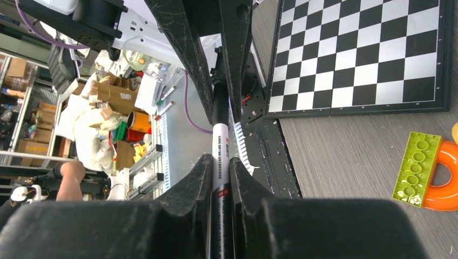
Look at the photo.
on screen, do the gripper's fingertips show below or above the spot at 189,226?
In the 2D image, the gripper's fingertips are above the spot at 189,226.
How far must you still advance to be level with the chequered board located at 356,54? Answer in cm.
28.4 cm more.
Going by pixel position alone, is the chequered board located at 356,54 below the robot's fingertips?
No.
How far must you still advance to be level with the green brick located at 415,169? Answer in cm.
7.8 cm more.
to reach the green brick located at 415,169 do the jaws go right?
yes
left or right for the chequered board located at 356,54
I'm going with right.
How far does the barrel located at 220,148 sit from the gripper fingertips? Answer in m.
Around 0.012 m, I'd say.
